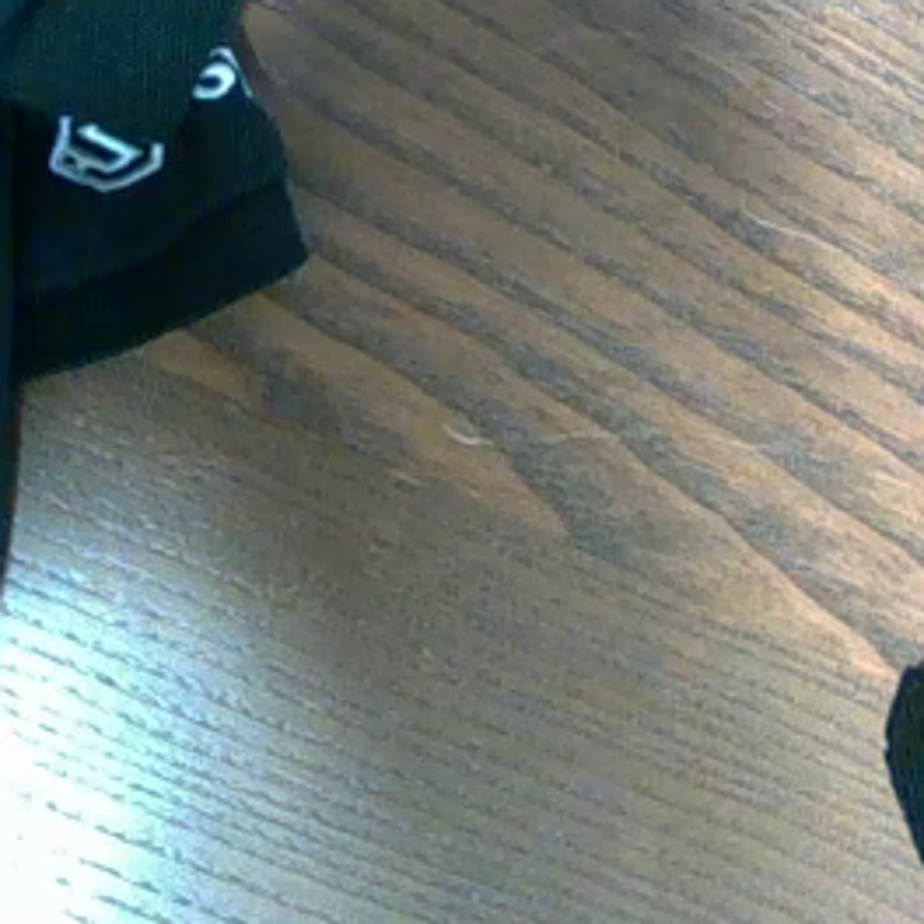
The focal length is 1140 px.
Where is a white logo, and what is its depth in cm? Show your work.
Location: (99, 162)
Edges: (56, 146), (150, 174)
Span in pixels = √((150 - 56)² + (174 - 146)²) = 98 px
True span ≈ 1.5 cm
Distance = focal length · true span / span in pixels = 1140 · 1.5 / 98 = 17.4 cm
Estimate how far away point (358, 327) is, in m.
0.196
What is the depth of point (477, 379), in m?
0.200
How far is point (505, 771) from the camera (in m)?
0.197
